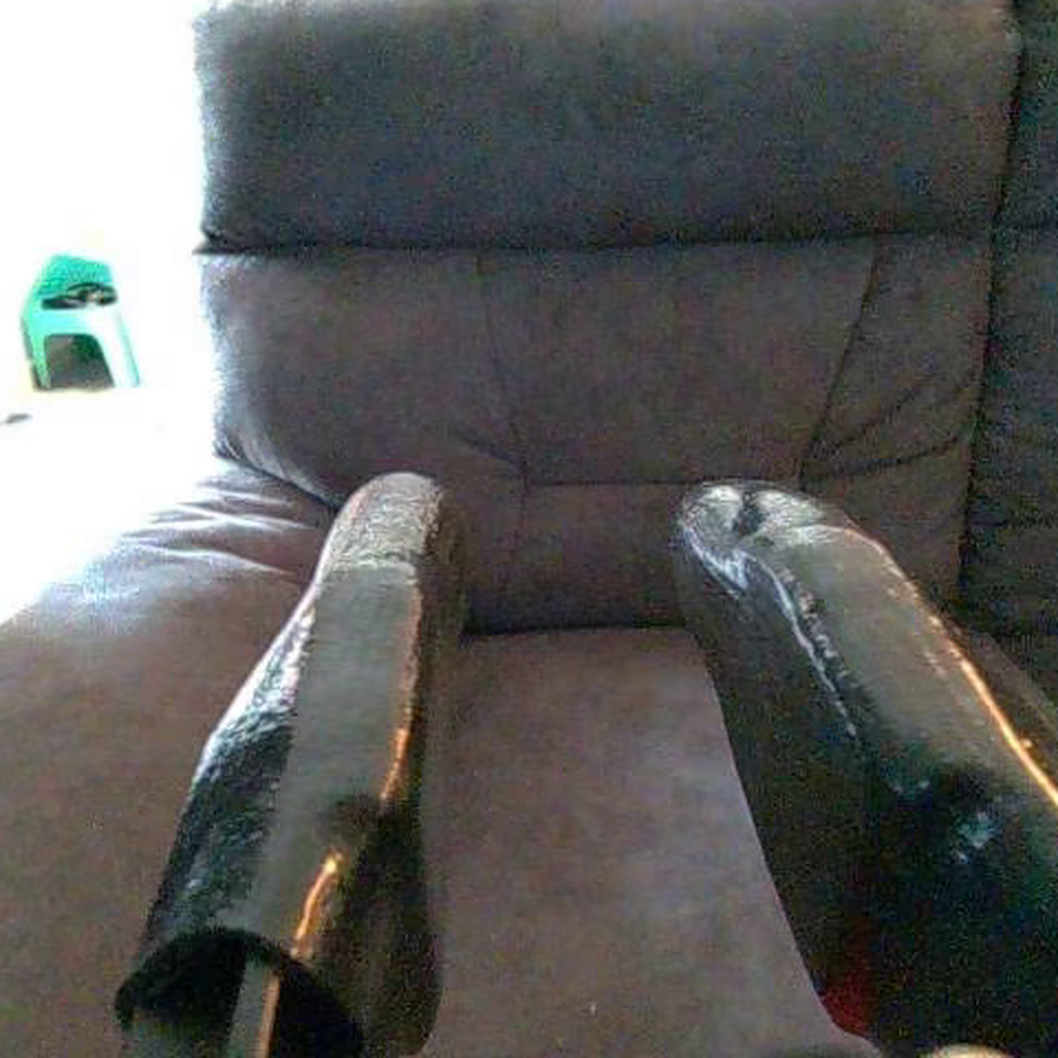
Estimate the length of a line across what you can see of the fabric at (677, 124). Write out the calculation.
True span ≈ 62.6 cm
Edge pixels: (206, 124), (1006, 124)
Span in the image = 1006 - 206 = 800 px
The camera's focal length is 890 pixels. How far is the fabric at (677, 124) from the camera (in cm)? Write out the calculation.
Depth = focal length · true span / span in the image = 890 · 62.6 / 800 = 69.6 cm
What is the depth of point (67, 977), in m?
0.367
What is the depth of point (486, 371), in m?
0.718
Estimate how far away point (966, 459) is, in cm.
72.7
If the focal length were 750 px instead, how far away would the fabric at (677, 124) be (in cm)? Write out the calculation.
Depth = focal length · true span / span in the image = 750 · 62.6 / 800 = 58.7 cm
